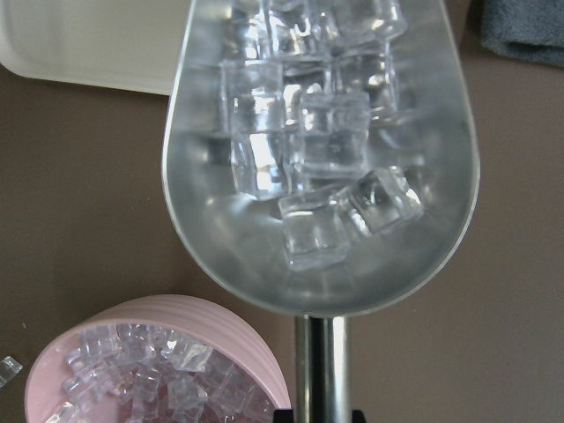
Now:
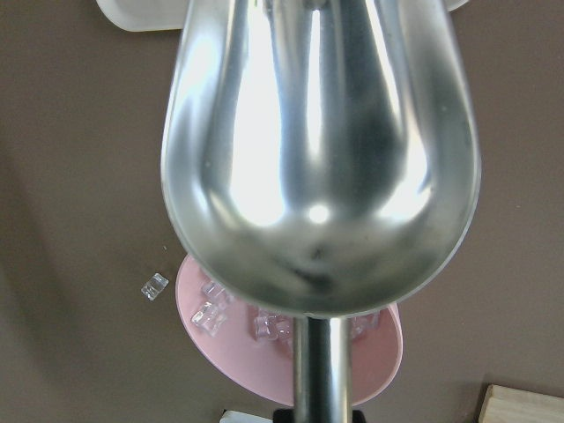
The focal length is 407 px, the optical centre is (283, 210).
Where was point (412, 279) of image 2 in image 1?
moved
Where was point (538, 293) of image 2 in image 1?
[430, 397]
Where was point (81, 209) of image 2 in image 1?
out of view
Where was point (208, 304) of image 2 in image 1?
[68, 405]
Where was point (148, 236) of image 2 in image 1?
[4, 310]
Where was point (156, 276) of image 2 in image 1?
[7, 359]
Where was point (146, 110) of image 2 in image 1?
[27, 164]
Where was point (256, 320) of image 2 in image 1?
[128, 421]
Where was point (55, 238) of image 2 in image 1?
out of view
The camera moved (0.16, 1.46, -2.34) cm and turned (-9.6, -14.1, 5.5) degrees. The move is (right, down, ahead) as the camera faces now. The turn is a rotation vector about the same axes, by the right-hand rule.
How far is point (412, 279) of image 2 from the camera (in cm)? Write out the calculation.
Match in image 1: it moved, so can't triangulate
Depth by eye ≈ 13.2 cm
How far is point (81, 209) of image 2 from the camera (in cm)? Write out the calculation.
Match in image 1: out of view, so can't triangulate
Depth by eye ≈ 50.2 cm
